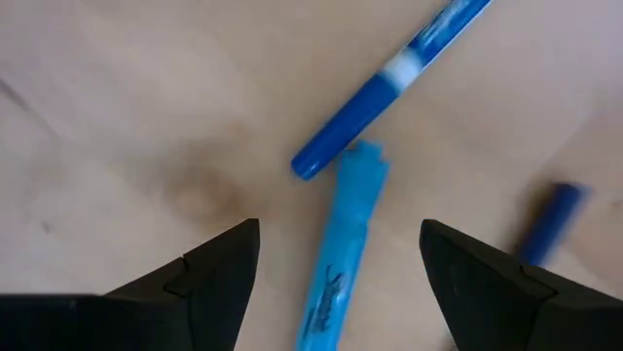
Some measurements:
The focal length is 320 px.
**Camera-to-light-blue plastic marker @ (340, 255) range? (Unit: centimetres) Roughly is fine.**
13 cm

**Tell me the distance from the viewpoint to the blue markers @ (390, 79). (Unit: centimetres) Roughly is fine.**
12 cm

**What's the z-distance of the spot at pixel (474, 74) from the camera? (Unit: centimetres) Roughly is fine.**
12 cm

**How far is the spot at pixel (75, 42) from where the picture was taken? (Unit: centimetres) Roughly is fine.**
11 cm

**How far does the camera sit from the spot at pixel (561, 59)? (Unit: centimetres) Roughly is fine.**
12 cm

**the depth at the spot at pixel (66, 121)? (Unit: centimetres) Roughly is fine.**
12 cm

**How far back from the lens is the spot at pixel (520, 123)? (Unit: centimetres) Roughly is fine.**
13 cm

